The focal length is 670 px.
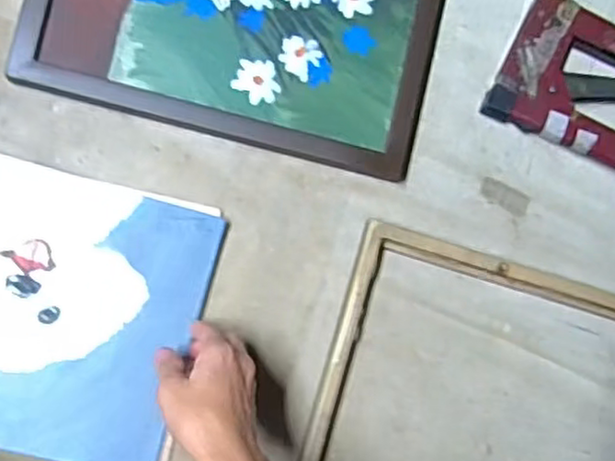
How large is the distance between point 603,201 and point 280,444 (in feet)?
1.243

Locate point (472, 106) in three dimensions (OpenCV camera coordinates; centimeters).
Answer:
(15.5, -11.5, 62.9)

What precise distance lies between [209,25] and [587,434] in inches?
19.72

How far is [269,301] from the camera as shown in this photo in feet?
1.920

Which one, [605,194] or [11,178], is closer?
[11,178]

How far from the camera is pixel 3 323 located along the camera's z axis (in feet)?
1.803

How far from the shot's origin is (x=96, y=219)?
568 mm

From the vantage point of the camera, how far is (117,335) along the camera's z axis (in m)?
0.559

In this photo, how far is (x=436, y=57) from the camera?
63.6 cm

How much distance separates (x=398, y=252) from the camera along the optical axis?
0.598m

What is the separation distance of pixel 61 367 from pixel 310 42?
1.145 ft

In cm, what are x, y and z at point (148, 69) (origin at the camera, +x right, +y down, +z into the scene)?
(-13.4, -13.5, 58.5)

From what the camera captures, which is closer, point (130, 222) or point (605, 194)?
point (130, 222)

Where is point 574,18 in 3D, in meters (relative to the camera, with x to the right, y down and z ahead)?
(0.247, -0.195, 0.626)

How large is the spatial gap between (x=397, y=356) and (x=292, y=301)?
0.351ft

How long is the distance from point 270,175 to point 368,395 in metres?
0.214

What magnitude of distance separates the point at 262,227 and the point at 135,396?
180 mm

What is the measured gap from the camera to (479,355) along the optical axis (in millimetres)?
597

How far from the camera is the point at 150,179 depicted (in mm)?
584

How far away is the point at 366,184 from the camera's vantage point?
60.9 centimetres
